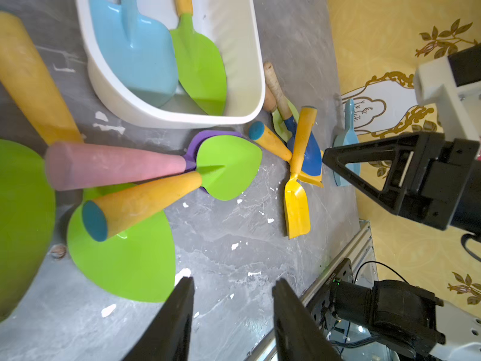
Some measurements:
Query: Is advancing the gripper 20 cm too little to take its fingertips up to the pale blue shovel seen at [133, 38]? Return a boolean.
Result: false
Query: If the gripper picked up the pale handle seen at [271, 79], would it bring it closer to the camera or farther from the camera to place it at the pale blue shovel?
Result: closer
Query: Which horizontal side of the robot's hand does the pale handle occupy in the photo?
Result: right
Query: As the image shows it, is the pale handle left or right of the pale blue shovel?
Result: right
